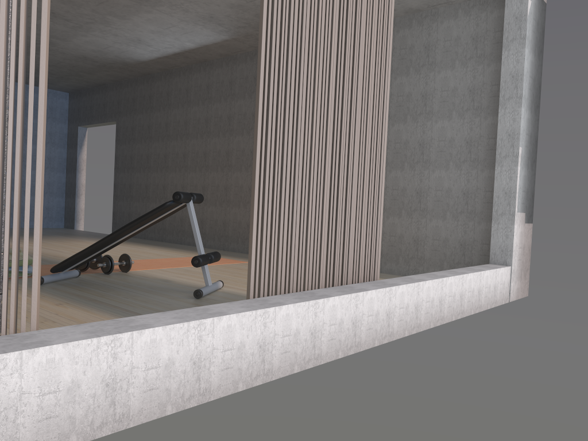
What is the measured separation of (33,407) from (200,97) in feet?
22.0

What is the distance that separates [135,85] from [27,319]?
6823 mm

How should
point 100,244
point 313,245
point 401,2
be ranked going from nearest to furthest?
point 313,245, point 100,244, point 401,2

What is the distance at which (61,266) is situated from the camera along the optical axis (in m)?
3.83

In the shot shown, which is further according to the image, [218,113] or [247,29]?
[218,113]

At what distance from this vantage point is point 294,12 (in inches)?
95.4

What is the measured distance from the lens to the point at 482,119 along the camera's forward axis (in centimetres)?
486

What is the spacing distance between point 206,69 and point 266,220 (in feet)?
18.9

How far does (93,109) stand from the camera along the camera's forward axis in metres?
9.75

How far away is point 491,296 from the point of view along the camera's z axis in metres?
4.04

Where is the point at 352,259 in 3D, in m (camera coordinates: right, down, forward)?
(0.33, 0.22, 2.90)

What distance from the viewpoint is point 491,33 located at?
15.8 feet

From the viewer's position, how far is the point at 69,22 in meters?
6.16

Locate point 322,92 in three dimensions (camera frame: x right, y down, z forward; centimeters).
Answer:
(15, -66, 261)

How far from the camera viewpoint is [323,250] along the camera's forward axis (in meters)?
2.70

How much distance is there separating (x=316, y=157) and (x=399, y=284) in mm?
917

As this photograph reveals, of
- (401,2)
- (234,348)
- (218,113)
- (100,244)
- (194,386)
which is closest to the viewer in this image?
(194,386)

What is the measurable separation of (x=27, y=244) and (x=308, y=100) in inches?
58.1

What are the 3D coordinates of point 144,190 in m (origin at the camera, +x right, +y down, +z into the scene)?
(-2.52, -0.50, 8.59)

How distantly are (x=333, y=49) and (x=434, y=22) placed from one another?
302 cm

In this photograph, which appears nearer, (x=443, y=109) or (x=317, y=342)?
(x=317, y=342)

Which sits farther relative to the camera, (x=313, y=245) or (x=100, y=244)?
(x=100, y=244)

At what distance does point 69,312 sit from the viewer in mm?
2980
